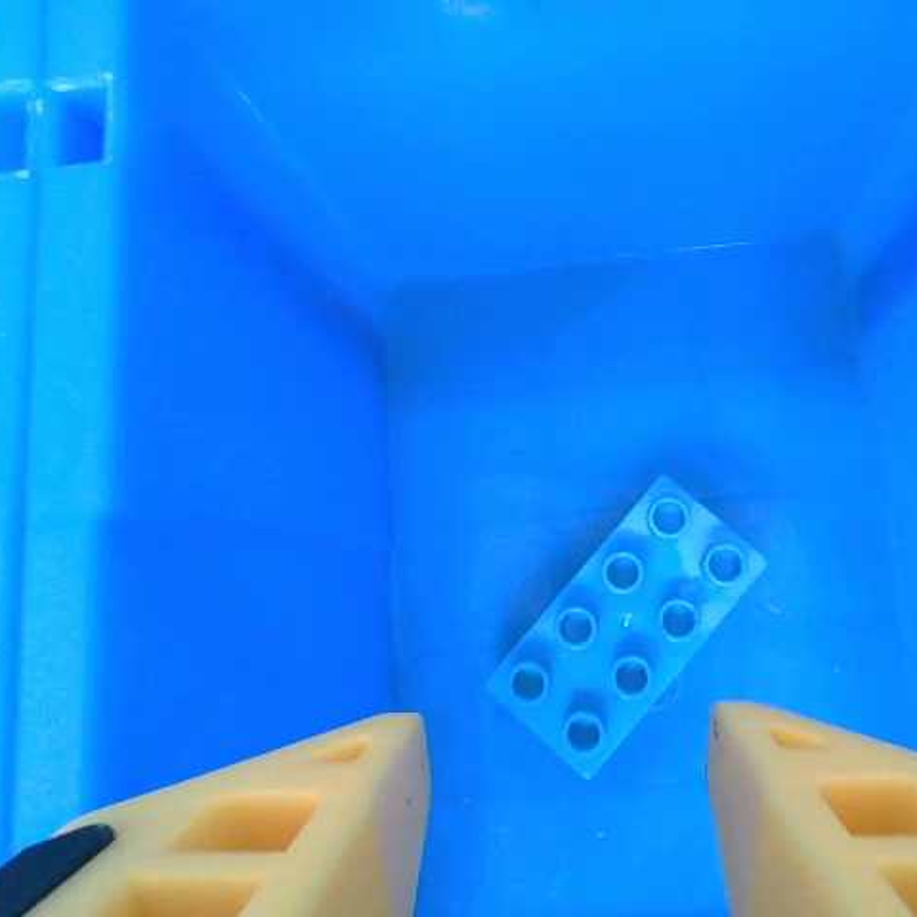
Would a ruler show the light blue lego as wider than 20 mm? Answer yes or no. Yes
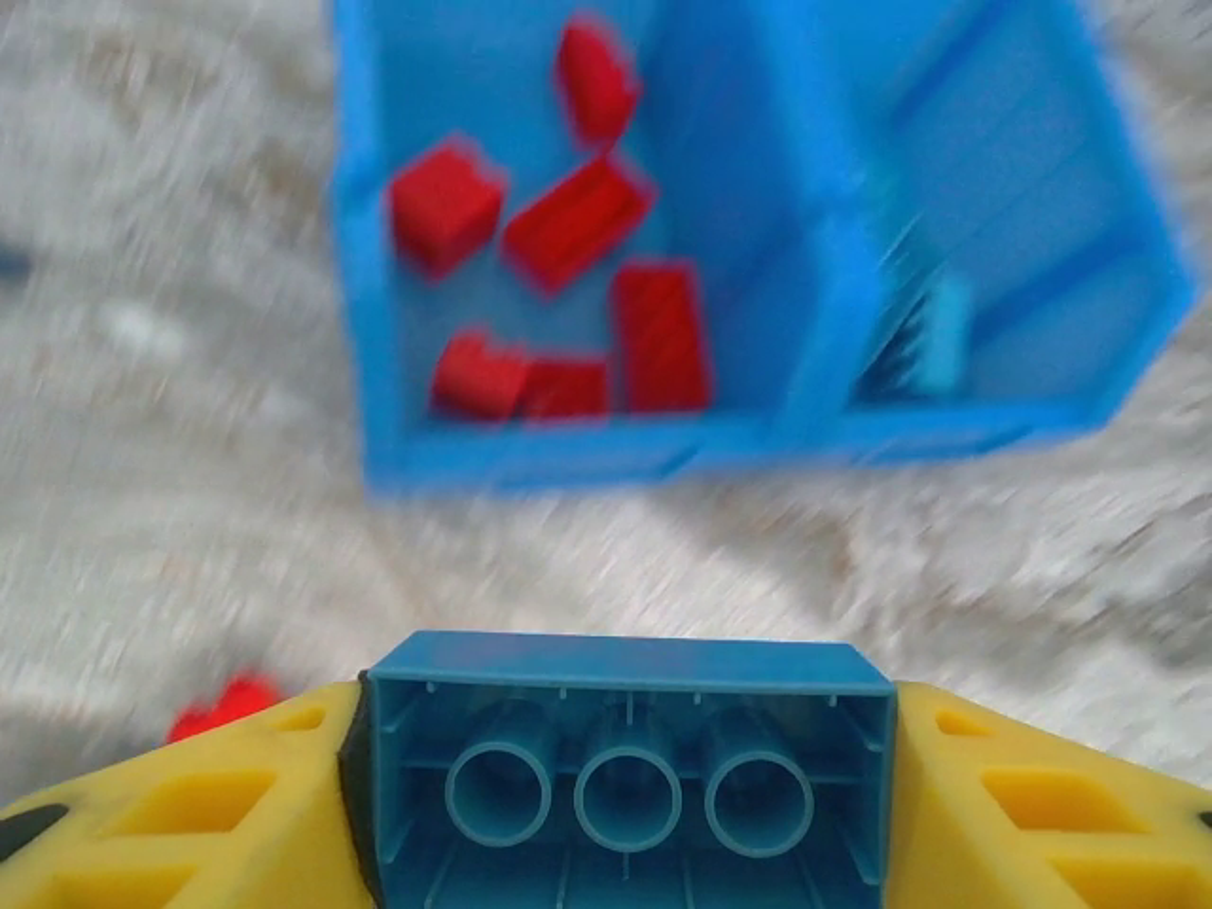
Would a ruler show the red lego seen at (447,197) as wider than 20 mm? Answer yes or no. Yes
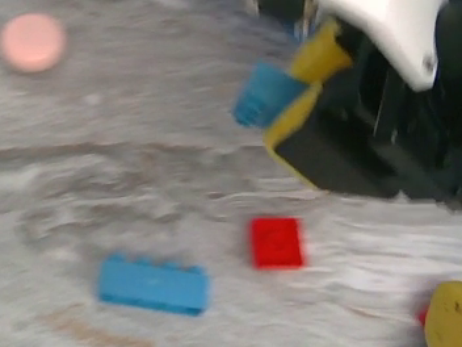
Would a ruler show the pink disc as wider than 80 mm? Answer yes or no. No
